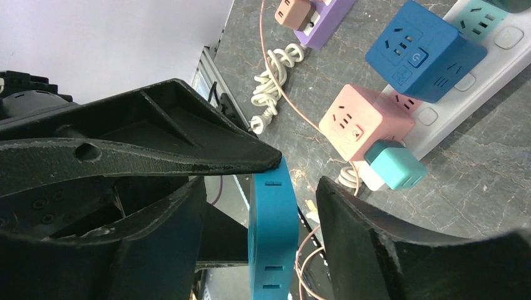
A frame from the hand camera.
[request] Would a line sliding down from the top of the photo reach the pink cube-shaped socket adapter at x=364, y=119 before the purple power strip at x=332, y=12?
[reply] No
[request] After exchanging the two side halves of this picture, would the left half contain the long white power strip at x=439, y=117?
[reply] Yes
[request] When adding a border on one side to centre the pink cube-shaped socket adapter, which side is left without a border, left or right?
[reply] Left
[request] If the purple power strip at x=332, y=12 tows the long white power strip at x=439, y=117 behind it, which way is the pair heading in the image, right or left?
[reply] Left
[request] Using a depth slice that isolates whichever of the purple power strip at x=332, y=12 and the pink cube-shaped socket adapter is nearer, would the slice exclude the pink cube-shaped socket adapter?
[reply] No
